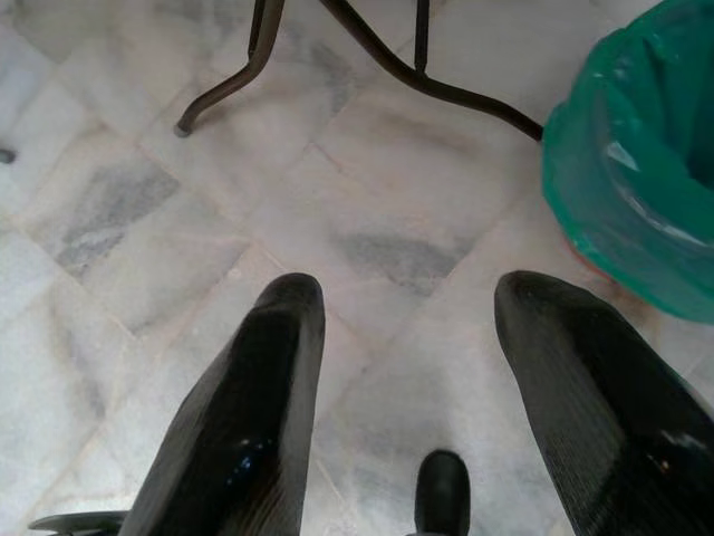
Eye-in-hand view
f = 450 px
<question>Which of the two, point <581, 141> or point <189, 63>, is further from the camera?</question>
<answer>point <189, 63></answer>
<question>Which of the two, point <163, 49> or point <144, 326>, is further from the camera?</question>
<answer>point <163, 49></answer>
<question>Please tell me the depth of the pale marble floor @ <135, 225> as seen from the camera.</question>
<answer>approximately 799 millimeters</answer>
